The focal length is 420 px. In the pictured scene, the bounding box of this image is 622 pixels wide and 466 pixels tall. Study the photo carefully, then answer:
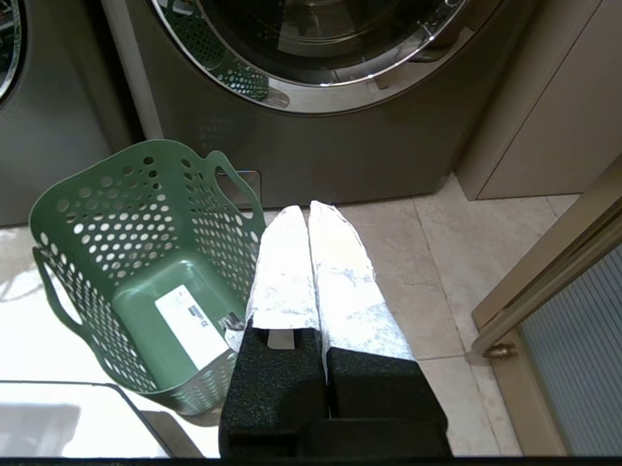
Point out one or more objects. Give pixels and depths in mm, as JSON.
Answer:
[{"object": "basket", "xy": [147, 259], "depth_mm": 814}]

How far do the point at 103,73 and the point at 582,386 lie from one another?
863 millimetres

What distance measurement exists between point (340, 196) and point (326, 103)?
0.28 meters

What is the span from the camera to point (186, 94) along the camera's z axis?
2.226 feet

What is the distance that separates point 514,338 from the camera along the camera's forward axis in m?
0.72

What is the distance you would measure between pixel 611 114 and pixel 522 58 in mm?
219

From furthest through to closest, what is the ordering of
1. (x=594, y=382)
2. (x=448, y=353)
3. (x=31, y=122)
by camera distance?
(x=448, y=353) → (x=31, y=122) → (x=594, y=382)

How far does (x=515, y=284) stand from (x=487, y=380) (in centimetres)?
19.8

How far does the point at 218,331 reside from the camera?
2.583ft

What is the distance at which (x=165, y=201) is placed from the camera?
0.77 metres

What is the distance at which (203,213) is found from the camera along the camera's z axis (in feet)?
2.48

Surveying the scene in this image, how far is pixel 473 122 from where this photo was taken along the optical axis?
845 mm

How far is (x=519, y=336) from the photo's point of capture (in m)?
0.72

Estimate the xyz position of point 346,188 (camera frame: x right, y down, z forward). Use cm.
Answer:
(7.4, -9.9, 92.9)

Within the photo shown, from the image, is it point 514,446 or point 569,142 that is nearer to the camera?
point 514,446

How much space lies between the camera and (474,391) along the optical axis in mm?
770

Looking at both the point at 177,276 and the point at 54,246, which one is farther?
the point at 177,276

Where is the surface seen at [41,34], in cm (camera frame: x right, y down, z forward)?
(-39.5, -29.2, 57.0)
